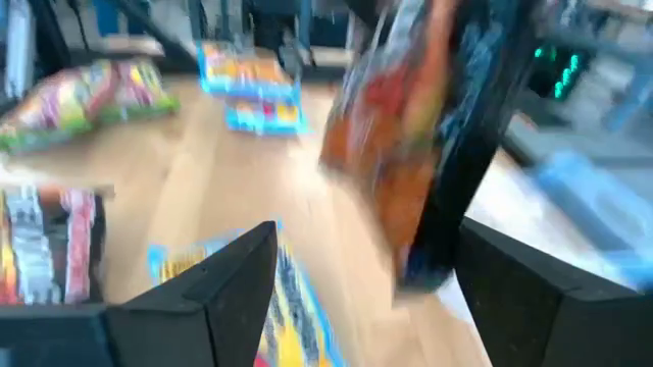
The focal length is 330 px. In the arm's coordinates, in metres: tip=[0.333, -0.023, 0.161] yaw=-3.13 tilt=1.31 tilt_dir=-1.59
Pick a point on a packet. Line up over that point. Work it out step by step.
Packet: at (394, 133)
Spot straight below the gripper: below the image
Gap right in the image ≈ 0.006 m
Gap up in the image ≈ 0.013 m
Image right, in the arm's axes = (cos(yaw), sin(yaw)) = (cos(-3.13), sin(-3.13)) = (-1.000, -0.012)
Image up, in the arm's axes = (-sin(yaw), cos(yaw)) = (0.012, -1.000)
Move = gap right × image right + gap up × image up = 0.006 × (-1.000, -0.012) + 0.013 × (0.012, -1.000) = (-0.006, -0.013) m
Goal = tip + move = (0.333, -0.023) + (-0.006, -0.013) = (0.327, -0.036) m
Length of the move = √((-0.006)² + (-0.013)²) = 0.014 m
Already lined up (within 0.02 m)? 0.014 < 0.02, so yes
